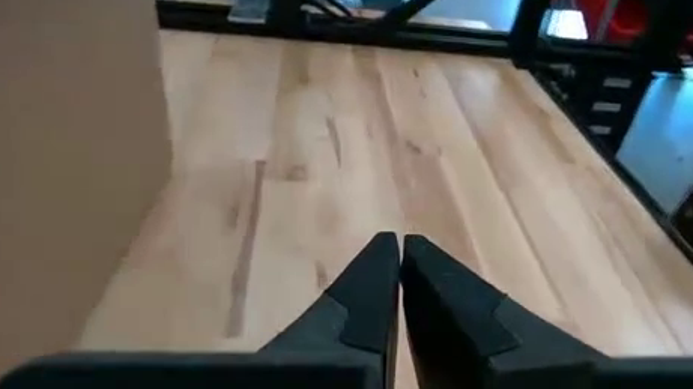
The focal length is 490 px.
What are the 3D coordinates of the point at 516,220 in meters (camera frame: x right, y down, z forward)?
(0.139, 0.021, 0.395)

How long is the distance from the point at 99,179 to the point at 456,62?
0.510 meters

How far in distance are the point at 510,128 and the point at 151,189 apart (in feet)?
1.200

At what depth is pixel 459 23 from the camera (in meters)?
0.759

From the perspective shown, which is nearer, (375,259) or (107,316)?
(375,259)

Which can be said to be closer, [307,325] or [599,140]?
[307,325]

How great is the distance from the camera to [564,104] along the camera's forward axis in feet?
1.919

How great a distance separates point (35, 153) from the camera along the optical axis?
211 millimetres

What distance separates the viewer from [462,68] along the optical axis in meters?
0.645

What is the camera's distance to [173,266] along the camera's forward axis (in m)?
0.317

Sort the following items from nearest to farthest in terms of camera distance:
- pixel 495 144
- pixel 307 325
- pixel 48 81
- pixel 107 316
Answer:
1. pixel 307 325
2. pixel 48 81
3. pixel 107 316
4. pixel 495 144

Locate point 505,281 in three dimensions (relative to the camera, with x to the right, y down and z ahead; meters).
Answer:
(0.111, 0.060, 0.336)

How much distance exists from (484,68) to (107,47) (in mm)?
512

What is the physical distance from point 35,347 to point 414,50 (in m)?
0.575

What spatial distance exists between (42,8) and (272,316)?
0.195 m

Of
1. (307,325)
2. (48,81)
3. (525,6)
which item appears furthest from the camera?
(525,6)

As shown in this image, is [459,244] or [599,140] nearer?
[459,244]

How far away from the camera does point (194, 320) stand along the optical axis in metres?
0.286

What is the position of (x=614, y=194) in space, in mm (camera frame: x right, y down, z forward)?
(247, 0, 440)

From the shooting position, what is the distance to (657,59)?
0.688 m

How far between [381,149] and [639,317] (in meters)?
0.247

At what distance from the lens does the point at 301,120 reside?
48.2 centimetres

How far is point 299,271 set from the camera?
325 millimetres
